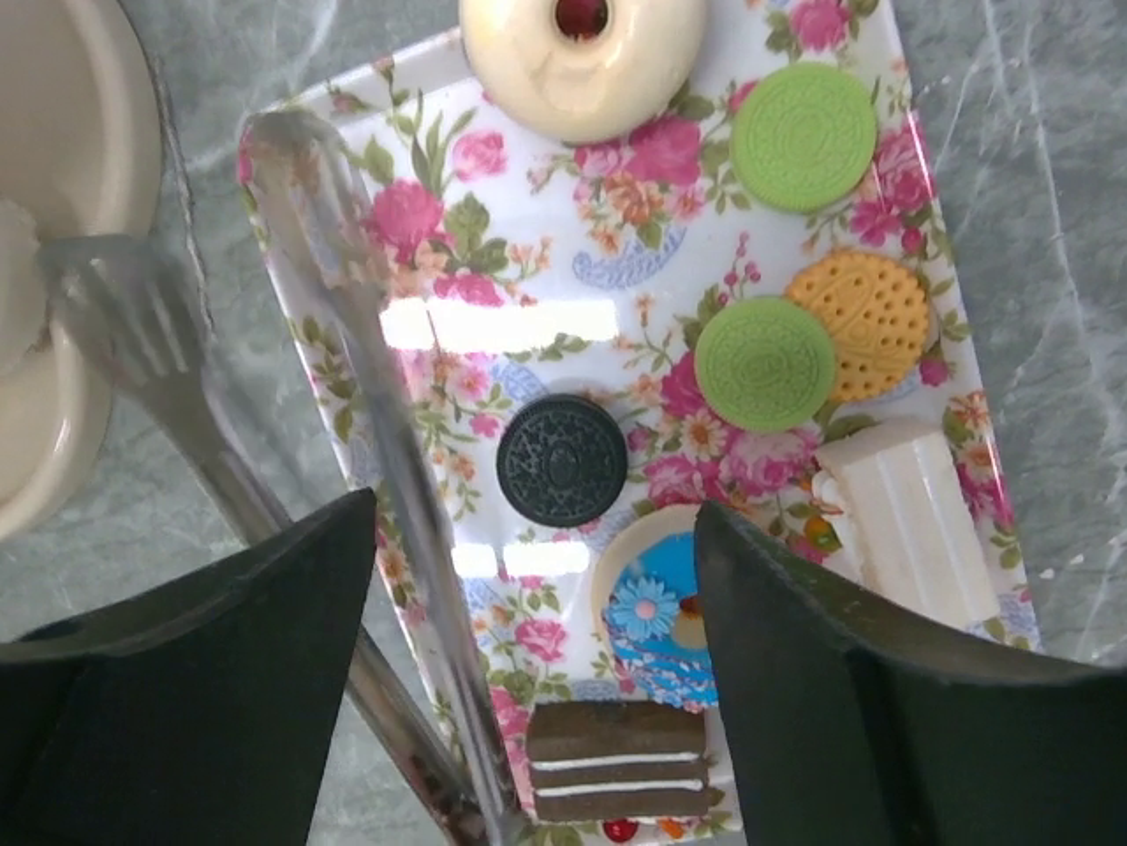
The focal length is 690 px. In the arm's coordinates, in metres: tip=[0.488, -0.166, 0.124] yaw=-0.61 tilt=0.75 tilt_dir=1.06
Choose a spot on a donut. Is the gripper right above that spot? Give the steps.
Donut: pixel (585, 87)
Going straight down, the gripper lands at: (569, 445)
Offset right in the image ≈ 0.006 m
Offset up in the image ≈ 0.108 m
Image right, in the arm's axes = (cos(yaw), sin(yaw)) = (cos(-0.61), sin(-0.61)) = (0.820, -0.573)
Image up, in the arm's axes = (-sin(yaw), cos(yaw)) = (0.573, 0.820)
Move = offset right × image right + offset up × image up = 0.006 × (0.820, -0.573) + 0.108 × (0.573, 0.820) = (0.067, 0.085) m
Goal = tip + move = (0.488, -0.166) + (0.067, 0.085) = (0.555, -0.081) m
Length of the move = √(0.067² + 0.085²) = 0.108 m
Lined up (within 0.02 m)? 0.108 ≥ 0.02, so no
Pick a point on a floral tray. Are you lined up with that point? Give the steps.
Floral tray: pixel (557, 268)
Going straight down, the gripper lands at: (569, 445)
Offset right in the image ≈ -0.005 m
Offset up in the image ≈ 0.060 m
Image right, in the arm's axes = (cos(yaw), sin(yaw)) = (cos(-0.61), sin(-0.61)) = (0.820, -0.573)
Image up, in the arm's axes = (-sin(yaw), cos(yaw)) = (0.573, 0.820)
Move = offset right × image right + offset up × image up = -0.005 × (0.820, -0.573) + 0.060 × (0.573, 0.820) = (0.030, 0.052) m
Goal = tip + move = (0.488, -0.166) + (0.030, 0.052) = (0.518, -0.114) m
Length of the move = √(0.030² + 0.052²) = 0.060 m
Lined up (within 0.02 m)? 0.060 ≥ 0.02, so no
